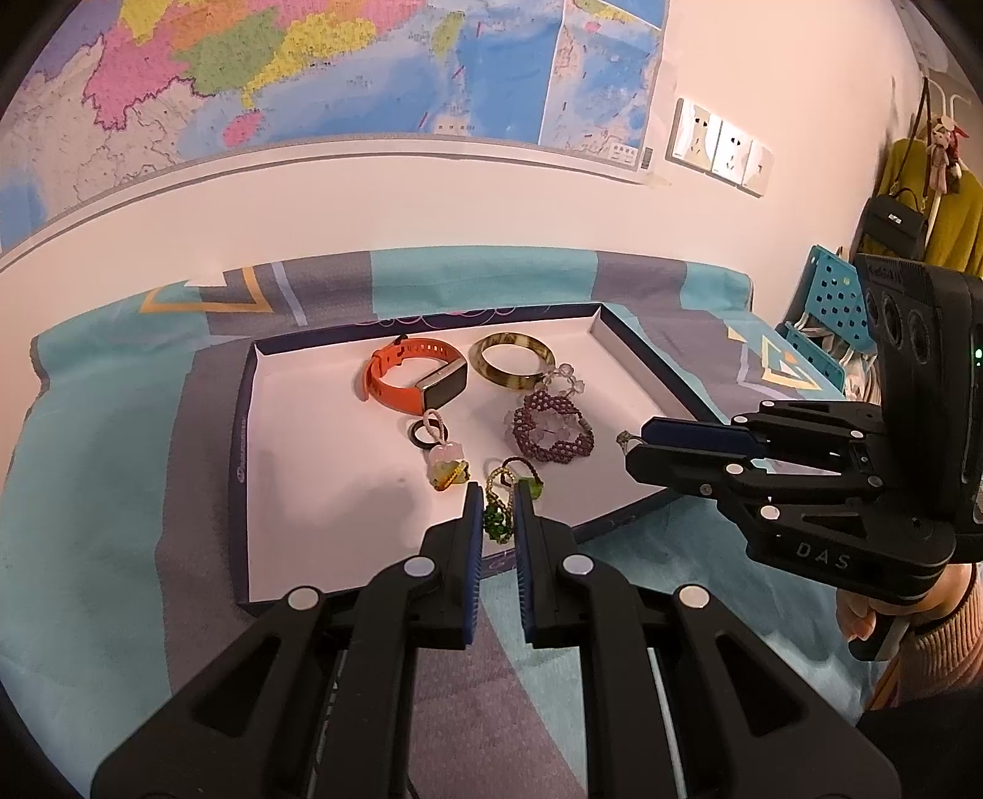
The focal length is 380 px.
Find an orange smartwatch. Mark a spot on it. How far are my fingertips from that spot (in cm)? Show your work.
Where the fingertips would meet: at (493, 495), depth ≈ 13.1 cm
Orange smartwatch: at (431, 392), depth ≈ 23.0 cm
Ahead = object depth - fingertip depth = 23.0 - 13.1 = 9.9 cm
Right of the fingertips ≈ -3.8 cm
Down from the fingertips ≈ -3.8 cm
Total distance = √(ahead² + right² + down²) = √(9.9² + (-3.8)² + (-3.8)²) = 11.3 cm
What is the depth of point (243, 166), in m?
0.222
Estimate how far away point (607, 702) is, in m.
0.042
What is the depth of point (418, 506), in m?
0.190
